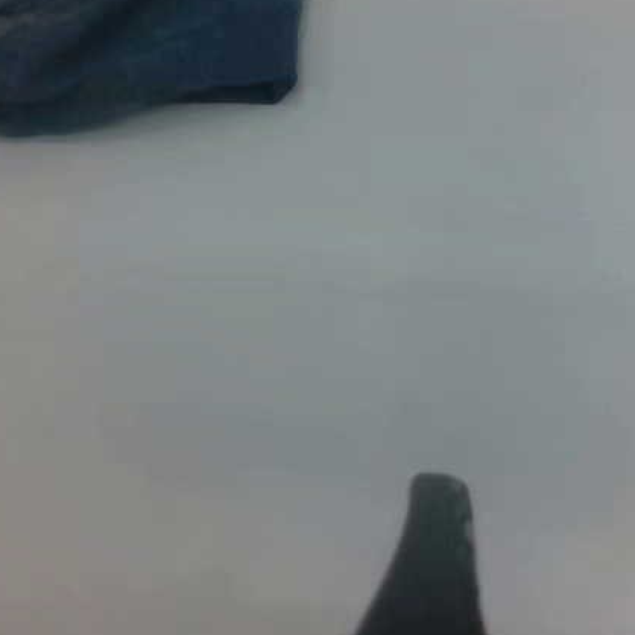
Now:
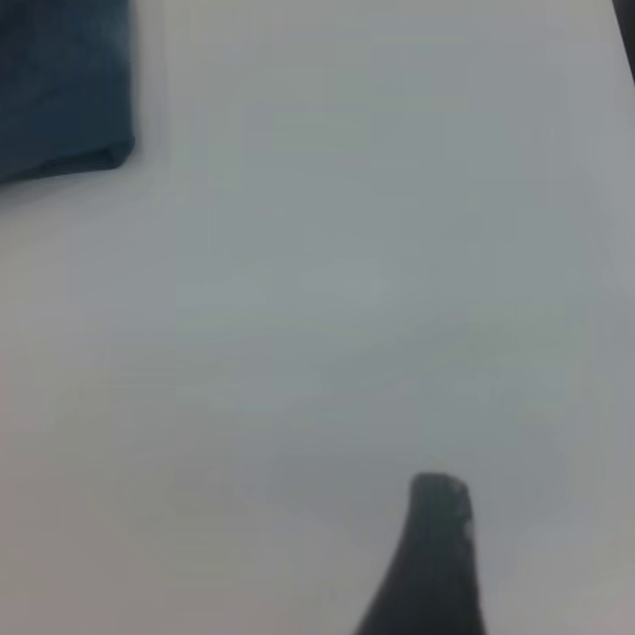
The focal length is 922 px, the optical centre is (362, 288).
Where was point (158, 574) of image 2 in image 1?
[269, 501]
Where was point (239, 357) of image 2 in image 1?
[371, 306]
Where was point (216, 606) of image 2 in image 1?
[320, 542]
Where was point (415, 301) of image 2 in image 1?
[553, 278]
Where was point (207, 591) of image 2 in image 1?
[313, 526]
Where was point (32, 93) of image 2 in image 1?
[207, 18]
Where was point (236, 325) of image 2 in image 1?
[371, 275]
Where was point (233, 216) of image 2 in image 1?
[382, 166]
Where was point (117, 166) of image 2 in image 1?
[276, 102]
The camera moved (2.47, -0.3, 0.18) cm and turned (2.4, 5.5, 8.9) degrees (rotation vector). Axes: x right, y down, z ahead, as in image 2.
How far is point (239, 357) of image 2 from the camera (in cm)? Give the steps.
Match in image 1: (371, 306)
Lens distortion: small
Corrected for the turn = (371, 306) rotated by (-2.4, -5.5, -8.9) degrees = (288, 350)
Parallax in x = 288 - 239 = 49 px
Pixels from centre = 288 - 362 = -74 px
Depth = (focal length * move right - pixels from centre * move ahead) / parallax = (922 * 2.47 - (-74) * 0.18) / 49 = (2277.34 - (-13.32)) / 49 = 2290.66 / 49 = 46.7 cm
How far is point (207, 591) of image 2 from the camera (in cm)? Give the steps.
Match in image 1: (313, 526)
Lens distortion: small
Corrected for the turn = (313, 526) rotated by (-2.4, -5.5, -8.9) degrees = (264, 581)
Parallax in x = 264 - 207 = 57 px
Pixels from centre = 264 - 362 = -98 px
Depth = (focal length * move right - pixels from centre * move ahead) / parallax = (922 * 2.47 - (-98) * 0.18) / 57 = (2277.34 - (-17.64)) / 57 = 2294.98 / 57 = 40.3 cm
